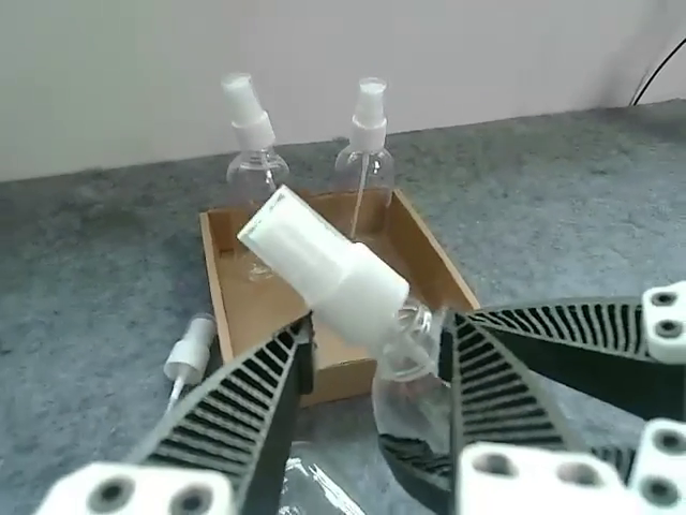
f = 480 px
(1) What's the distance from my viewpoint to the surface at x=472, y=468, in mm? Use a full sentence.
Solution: In camera coordinates, the surface at x=472, y=468 has a depth of 81 millimeters.
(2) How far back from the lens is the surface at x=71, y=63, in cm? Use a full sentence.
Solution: The surface at x=71, y=63 lies at roughly 45.4 centimeters from the camera.
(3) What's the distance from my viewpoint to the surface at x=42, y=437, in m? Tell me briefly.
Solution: The surface at x=42, y=437 is at a depth of 0.293 meters.
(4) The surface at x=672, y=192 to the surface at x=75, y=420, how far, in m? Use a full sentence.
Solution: The surface at x=75, y=420 lies at a distance from the surface at x=672, y=192 of about 0.591 meters.
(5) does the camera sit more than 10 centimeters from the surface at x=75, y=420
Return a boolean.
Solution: True
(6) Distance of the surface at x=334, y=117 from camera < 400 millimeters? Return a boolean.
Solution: False
